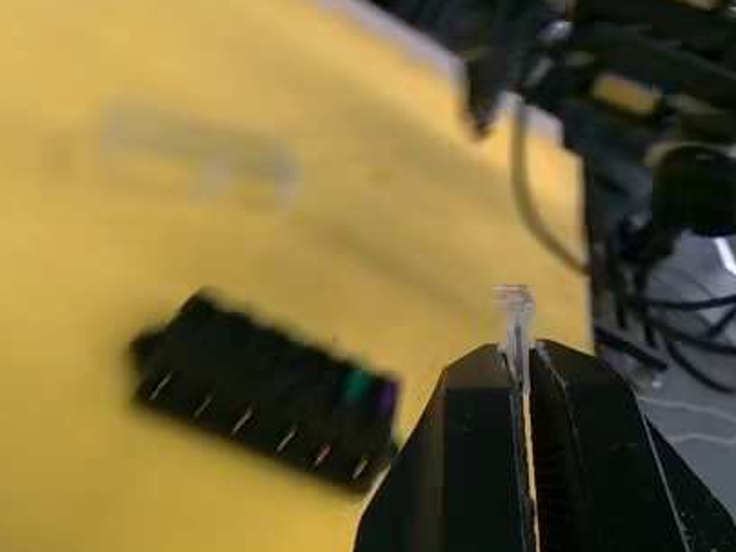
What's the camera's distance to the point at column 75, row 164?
34.0 cm
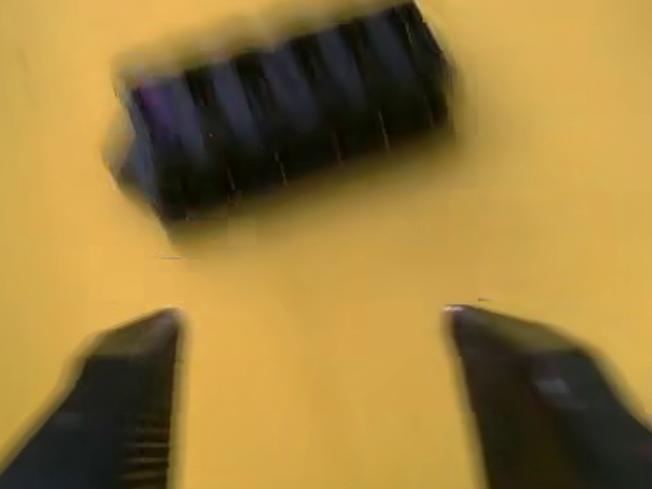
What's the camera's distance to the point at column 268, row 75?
19.2 cm
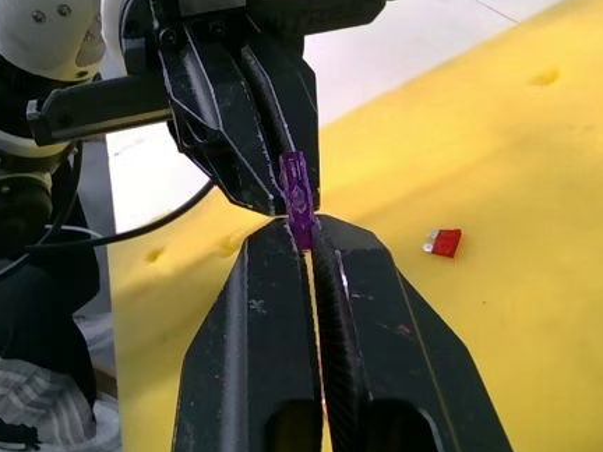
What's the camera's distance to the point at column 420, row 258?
33.0 cm
